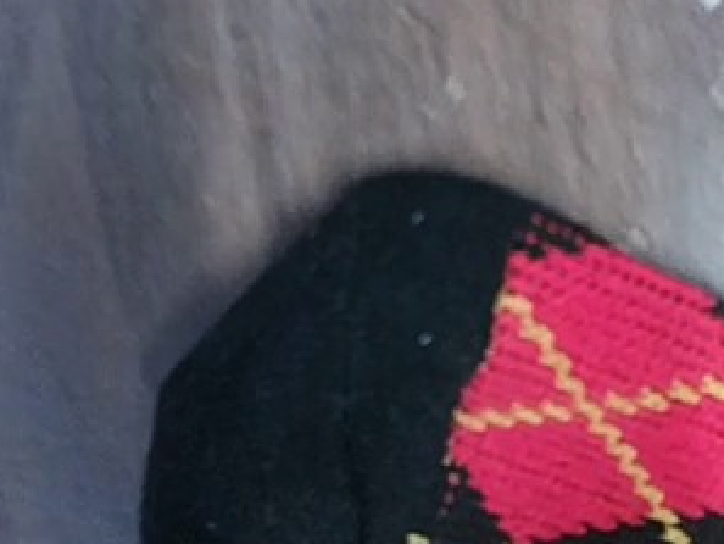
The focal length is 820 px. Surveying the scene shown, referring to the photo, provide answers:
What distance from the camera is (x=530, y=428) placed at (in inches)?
3.54

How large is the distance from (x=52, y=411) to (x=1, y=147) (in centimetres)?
3.5

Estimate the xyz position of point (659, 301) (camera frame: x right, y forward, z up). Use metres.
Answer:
(0.032, 0.085, -0.004)

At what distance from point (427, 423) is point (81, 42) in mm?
61

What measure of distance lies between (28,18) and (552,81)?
64mm

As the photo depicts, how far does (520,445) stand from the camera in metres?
0.09

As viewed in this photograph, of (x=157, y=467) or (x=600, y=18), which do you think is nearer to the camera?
(x=600, y=18)

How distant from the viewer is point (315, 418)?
0.09 metres

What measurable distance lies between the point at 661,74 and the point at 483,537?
5.7cm

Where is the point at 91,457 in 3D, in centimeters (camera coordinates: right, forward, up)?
(-3.6, 10.5, -2.5)

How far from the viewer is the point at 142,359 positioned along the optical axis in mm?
100

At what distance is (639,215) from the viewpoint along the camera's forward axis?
85 millimetres

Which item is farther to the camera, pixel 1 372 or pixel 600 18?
pixel 1 372

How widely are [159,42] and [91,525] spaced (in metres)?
0.07

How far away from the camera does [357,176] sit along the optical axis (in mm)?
90

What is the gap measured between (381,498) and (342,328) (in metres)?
0.02

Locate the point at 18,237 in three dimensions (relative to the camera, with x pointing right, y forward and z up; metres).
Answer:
(-0.044, 0.100, 0.004)

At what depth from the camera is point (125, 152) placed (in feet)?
0.31

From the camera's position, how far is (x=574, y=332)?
8.7cm

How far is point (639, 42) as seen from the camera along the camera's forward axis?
8.1cm
